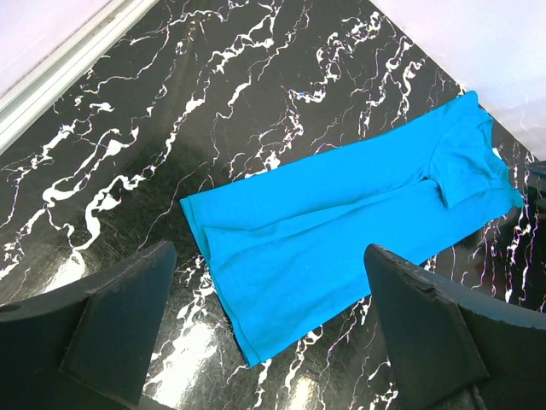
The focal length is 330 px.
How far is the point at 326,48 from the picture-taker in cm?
53.0

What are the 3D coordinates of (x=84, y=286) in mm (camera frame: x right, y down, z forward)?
(-52, 21, 90)

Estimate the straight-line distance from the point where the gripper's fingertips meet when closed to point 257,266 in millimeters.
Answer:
248

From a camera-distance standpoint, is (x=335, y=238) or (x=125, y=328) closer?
(x=125, y=328)

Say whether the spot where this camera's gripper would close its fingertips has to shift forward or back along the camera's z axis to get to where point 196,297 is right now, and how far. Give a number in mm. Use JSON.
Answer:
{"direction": "forward", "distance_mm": 211}

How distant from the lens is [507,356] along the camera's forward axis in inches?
2.45

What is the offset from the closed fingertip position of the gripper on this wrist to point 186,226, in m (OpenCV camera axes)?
(-0.097, 0.001, 0.224)

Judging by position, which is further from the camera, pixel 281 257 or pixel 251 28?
pixel 251 28

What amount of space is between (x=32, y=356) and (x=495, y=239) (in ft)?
2.288

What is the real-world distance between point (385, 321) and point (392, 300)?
0.51 inches

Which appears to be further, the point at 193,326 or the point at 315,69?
the point at 315,69

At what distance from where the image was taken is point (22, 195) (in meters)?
0.314

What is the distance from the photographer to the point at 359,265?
45.5 cm

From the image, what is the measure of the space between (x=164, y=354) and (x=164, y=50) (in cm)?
35.3

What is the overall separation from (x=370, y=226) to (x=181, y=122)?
293mm

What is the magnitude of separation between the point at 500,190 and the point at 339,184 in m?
0.345

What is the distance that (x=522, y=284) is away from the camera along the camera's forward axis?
599 millimetres

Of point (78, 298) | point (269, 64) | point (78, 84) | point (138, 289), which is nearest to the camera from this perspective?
point (78, 298)

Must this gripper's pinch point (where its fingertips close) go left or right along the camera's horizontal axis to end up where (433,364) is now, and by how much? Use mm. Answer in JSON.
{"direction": "right", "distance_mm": 45}

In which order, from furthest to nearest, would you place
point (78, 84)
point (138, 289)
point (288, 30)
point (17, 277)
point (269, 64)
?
point (288, 30) → point (269, 64) → point (78, 84) → point (17, 277) → point (138, 289)

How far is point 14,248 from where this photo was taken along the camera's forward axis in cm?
30.3

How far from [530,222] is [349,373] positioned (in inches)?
20.16

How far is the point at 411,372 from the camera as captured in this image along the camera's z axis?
10.3 centimetres

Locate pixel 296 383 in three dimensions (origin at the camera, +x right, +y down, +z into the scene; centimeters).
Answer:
(2.6, 20.3, 38.4)

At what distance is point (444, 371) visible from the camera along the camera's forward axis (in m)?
0.084

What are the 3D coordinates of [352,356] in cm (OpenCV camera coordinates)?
(10.0, 18.9, 42.2)

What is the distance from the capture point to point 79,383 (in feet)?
0.247
